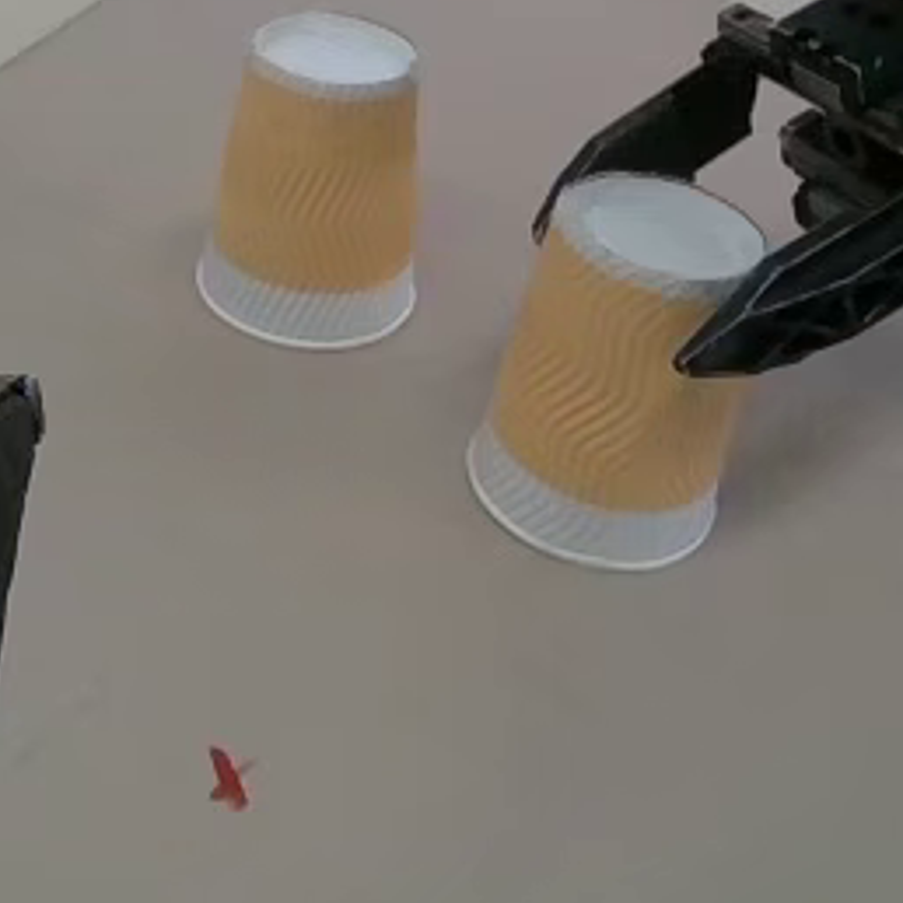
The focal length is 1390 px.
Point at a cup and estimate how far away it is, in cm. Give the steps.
Pixel: (596, 456)
Opposite edges: (571, 561), (666, 181)
Span in the image = sqrt((666 - 571)^2 + (561 - 181)^2) = 392 px
True span ≈ 10.0 cm
Depth = focal length * true span / span in the image = 1390 * 10.0 / 392 = 35.5 cm
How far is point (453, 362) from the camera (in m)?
0.421
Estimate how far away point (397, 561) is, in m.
0.347
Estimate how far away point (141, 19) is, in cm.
60.1
